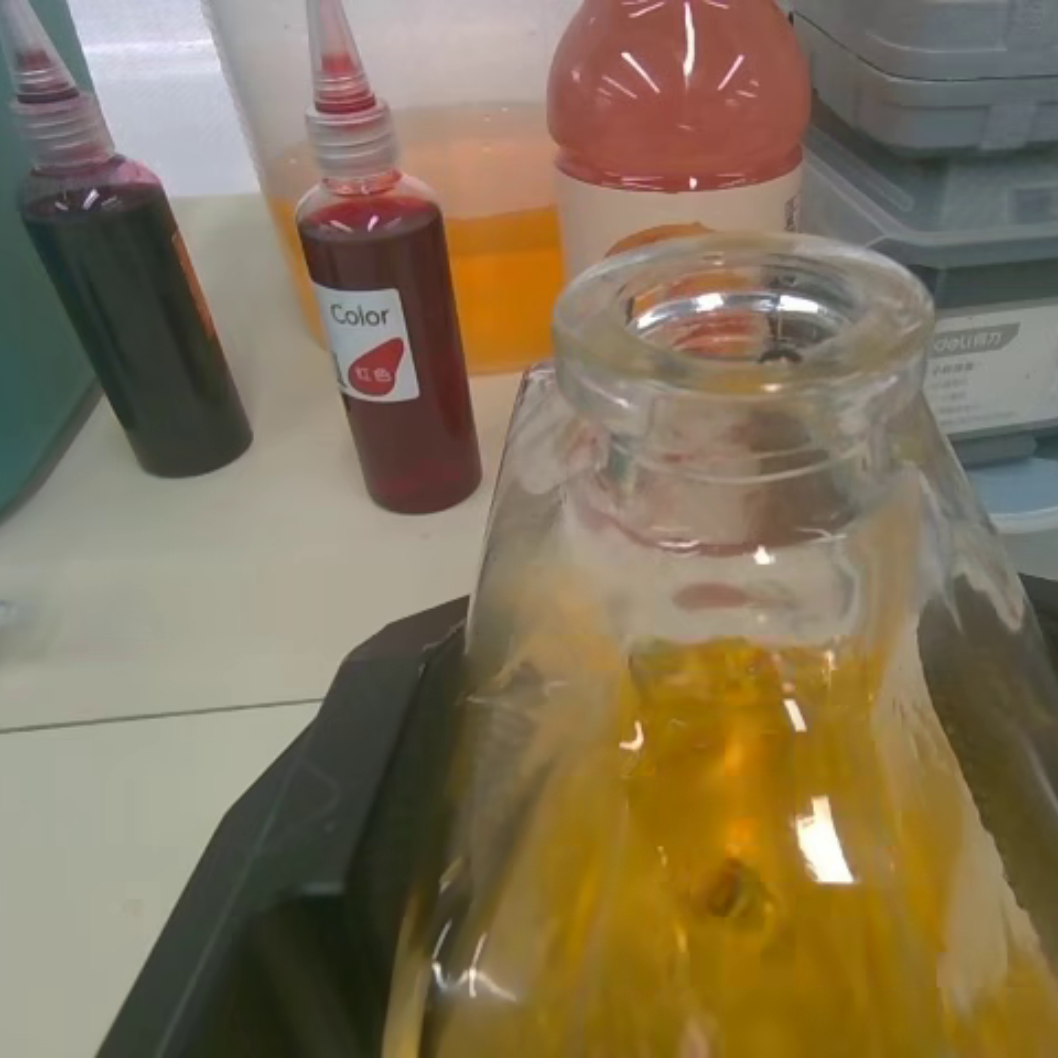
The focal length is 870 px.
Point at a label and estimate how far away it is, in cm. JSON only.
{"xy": [369, 336], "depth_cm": 24.3}
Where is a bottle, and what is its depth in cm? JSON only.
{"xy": [369, 221], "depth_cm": 22.9}
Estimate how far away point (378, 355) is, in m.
0.246
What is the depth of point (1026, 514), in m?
0.225
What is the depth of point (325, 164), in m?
0.228
